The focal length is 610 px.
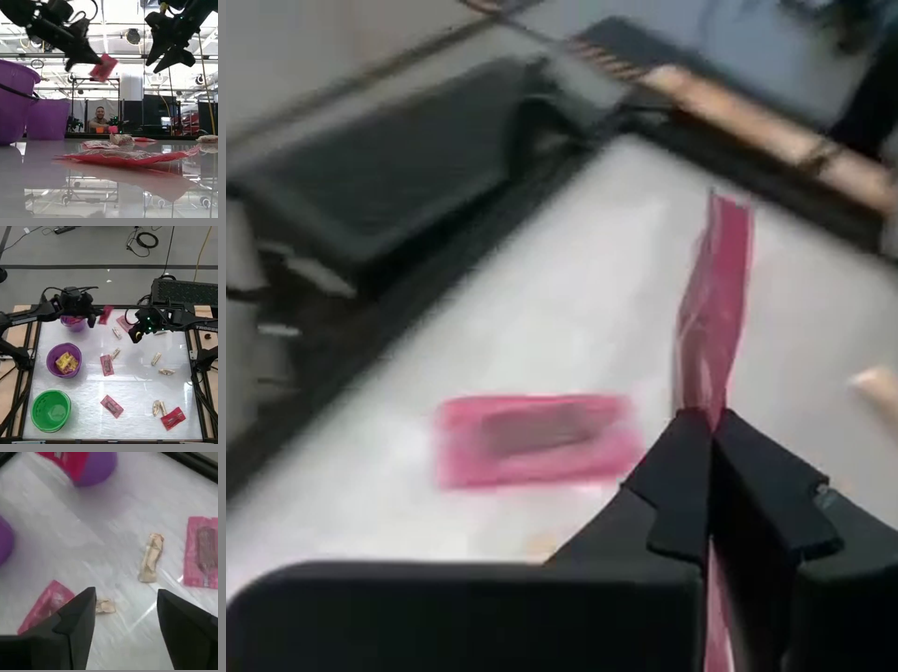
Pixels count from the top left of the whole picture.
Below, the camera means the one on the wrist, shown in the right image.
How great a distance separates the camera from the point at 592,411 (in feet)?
1.231

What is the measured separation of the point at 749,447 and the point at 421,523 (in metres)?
0.265

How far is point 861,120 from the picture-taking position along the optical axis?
109.0cm

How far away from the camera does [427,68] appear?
7.388ft

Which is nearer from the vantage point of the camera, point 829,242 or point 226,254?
point 829,242

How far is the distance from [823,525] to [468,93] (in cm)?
113.1

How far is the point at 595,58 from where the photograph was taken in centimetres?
252.3

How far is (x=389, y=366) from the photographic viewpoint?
37.4 centimetres

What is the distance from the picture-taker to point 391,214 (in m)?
0.857

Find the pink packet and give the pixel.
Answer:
(704, 397)

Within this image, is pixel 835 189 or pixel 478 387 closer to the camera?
pixel 478 387

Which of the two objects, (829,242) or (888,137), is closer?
(829,242)

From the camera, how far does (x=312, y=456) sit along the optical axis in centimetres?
33.2

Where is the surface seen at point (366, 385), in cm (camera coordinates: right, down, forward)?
(-10.9, 2.8, 36.4)

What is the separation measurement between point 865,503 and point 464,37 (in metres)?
2.494

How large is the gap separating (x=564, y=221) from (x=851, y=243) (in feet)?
0.926

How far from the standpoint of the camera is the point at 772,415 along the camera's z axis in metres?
0.400

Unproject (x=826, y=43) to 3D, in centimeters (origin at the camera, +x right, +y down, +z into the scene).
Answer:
(146.8, -163.2, 319.5)
